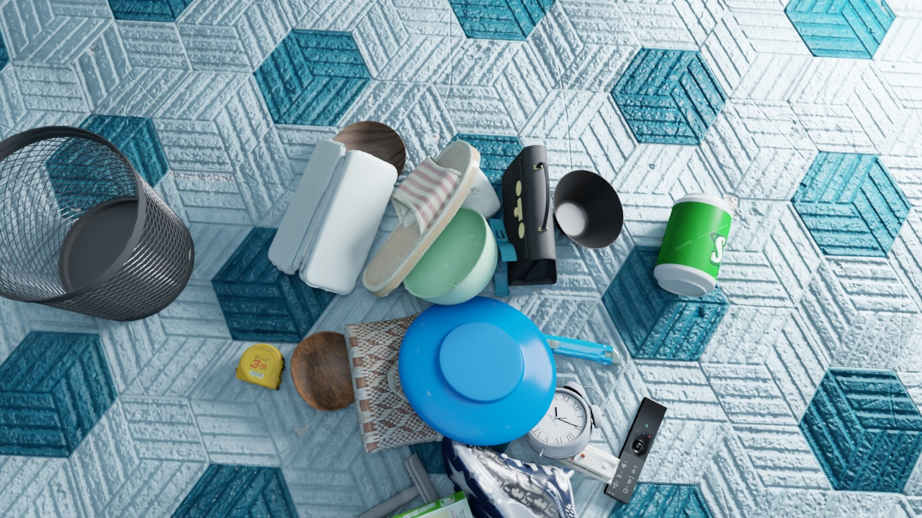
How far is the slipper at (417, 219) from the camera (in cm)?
96.5
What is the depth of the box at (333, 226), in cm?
98.0
